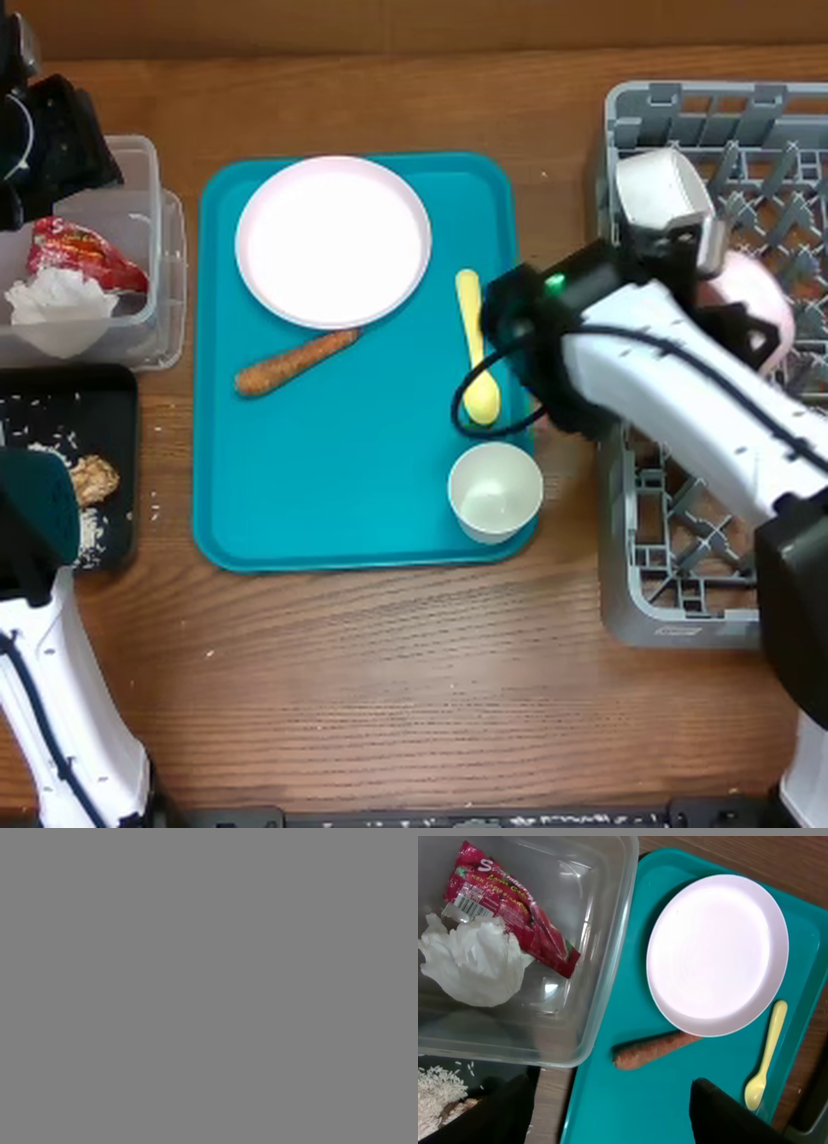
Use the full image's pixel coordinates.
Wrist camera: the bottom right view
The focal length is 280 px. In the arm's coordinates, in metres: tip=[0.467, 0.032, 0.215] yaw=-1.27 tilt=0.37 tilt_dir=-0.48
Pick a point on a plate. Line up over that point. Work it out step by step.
Plate: pixel (716, 951)
Going straight down, the gripper lands at: (559, 984)
Gap right in the picture ≈ 0.189 m
Gap up in the picture ≈ 0.032 m
Picture right, in the arm's axes = (cos(yaw), sin(yaw)) = (cos(-1.27), sin(-1.27)) = (0.296, -0.955)
Picture up, in the arm's axes = (-sin(yaw), cos(yaw)) = (0.955, 0.296)
Move = gap right × picture right + gap up × picture up = 0.189 × (0.296, -0.955) + 0.032 × (0.955, 0.296) = (0.087, -0.171) m
Target = tip + move = (0.467, 0.032) + (0.087, -0.171) = (0.554, -0.139) m
Distance to move = √(0.087² + (-0.171)²) = 0.192 m
Lined up before the move (within 0.02 m)? 0.192 ≥ 0.02, so no
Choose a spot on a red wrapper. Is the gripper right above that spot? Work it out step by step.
Red wrapper: pixel (510, 908)
Going straight down, the gripper lands at: (559, 984)
Gap right in the picture ≈ -0.045 m
Gap up in the picture ≈ 0.076 m
Picture right, in the arm's axes = (cos(yaw), sin(yaw)) = (cos(-1.27), sin(-1.27)) = (0.296, -0.955)
Picture up, in the arm's axes = (-sin(yaw), cos(yaw)) = (0.955, 0.296)
Move = gap right × picture right + gap up × picture up = -0.045 × (0.296, -0.955) + 0.076 × (0.955, 0.296) = (0.059, 0.065) m
Target = tip + move = (0.467, 0.032) + (0.059, 0.065) = (0.526, 0.097) m
Distance to move = √(0.059² + 0.065²) = 0.088 m
Lined up (within 0.02 m)? 0.088 ≥ 0.02, so no
